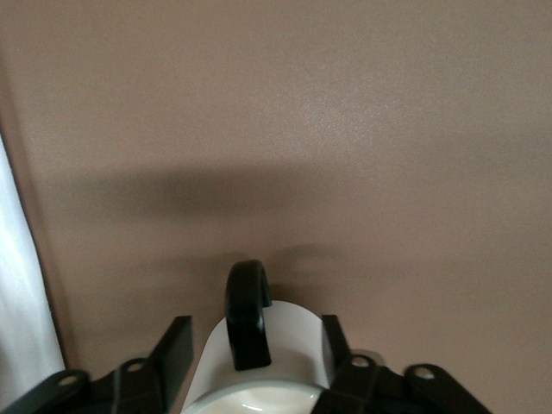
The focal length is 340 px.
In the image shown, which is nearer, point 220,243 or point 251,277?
point 251,277

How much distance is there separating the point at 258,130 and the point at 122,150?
0.08 meters

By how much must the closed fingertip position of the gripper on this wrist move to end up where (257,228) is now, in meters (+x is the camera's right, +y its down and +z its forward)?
(-0.002, -0.047, 0.044)

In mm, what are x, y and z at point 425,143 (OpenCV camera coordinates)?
(89, -39, 201)

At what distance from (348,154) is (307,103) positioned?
0.04m

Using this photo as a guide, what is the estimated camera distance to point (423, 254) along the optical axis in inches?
8.33

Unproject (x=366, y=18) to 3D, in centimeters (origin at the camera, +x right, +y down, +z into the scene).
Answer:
(5.1, -10.9, 18.9)

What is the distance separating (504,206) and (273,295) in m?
0.16

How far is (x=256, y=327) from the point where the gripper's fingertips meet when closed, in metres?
0.03

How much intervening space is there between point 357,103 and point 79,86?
16.4cm

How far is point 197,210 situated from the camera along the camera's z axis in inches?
8.12

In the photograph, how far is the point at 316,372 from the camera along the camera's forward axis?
139 mm

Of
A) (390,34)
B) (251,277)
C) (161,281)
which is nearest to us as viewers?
(251,277)

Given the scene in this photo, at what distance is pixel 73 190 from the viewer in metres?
0.20

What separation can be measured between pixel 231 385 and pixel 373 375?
0.06m

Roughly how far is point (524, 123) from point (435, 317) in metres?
0.13

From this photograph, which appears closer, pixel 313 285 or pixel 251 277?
pixel 251 277

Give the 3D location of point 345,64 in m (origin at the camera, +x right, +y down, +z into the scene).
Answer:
(0.039, -0.084, 0.193)

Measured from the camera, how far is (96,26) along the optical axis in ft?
0.62

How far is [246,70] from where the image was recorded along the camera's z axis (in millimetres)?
193

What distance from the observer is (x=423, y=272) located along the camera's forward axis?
0.700ft

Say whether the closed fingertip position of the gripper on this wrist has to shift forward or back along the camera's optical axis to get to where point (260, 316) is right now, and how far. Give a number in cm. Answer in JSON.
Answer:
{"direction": "back", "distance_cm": 3.1}

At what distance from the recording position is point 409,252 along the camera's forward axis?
211mm

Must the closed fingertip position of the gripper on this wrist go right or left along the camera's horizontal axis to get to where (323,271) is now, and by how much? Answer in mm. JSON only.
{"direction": "right", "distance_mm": 39}

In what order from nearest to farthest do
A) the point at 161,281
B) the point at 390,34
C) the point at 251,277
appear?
1. the point at 251,277
2. the point at 390,34
3. the point at 161,281

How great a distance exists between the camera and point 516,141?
201 millimetres

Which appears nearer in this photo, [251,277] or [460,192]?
[251,277]
